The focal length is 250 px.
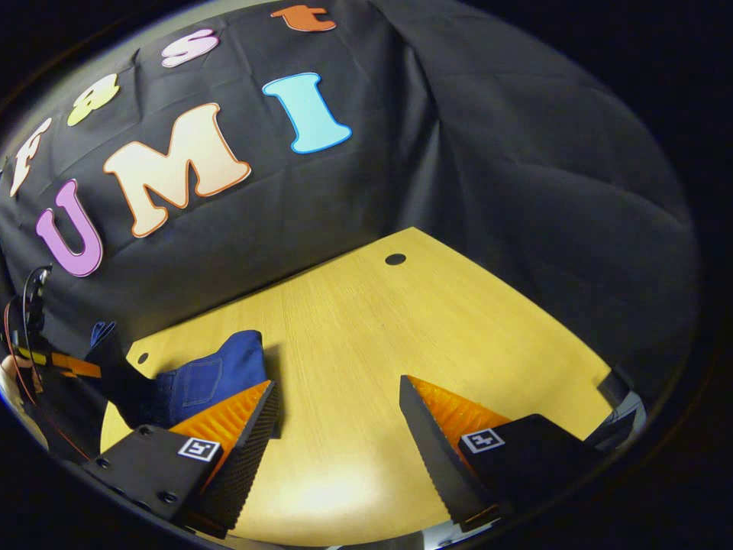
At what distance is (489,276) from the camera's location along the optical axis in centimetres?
51.1

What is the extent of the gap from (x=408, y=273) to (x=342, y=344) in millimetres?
264

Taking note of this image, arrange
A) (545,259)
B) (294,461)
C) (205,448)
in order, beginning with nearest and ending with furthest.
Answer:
(205,448) → (294,461) → (545,259)

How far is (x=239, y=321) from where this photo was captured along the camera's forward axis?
0.574m

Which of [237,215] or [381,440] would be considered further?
[237,215]

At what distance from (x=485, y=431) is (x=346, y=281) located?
57.0 cm

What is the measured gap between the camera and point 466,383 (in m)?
0.312

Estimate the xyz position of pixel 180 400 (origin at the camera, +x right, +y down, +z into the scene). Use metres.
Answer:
(-0.369, 0.294, 0.328)

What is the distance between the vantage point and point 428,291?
52.6 centimetres

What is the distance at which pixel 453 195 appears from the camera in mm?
792

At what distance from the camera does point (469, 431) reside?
8.3 centimetres

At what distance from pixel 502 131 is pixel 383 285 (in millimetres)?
644

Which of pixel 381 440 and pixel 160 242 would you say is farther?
pixel 160 242

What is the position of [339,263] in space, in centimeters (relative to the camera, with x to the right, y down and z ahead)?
(-7.9, -3.7, 71.4)

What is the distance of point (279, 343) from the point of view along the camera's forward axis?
1.583ft

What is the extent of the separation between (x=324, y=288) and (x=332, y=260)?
0.142m

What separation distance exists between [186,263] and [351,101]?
26.74 inches

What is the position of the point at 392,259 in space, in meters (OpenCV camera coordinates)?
(0.073, -0.049, 0.670)

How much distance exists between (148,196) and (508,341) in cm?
87.4

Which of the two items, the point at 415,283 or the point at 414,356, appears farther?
the point at 415,283

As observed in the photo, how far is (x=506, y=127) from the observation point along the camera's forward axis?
50.7cm

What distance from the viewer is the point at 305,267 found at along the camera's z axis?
0.711 m

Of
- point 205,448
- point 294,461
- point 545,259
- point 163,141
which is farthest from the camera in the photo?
point 545,259
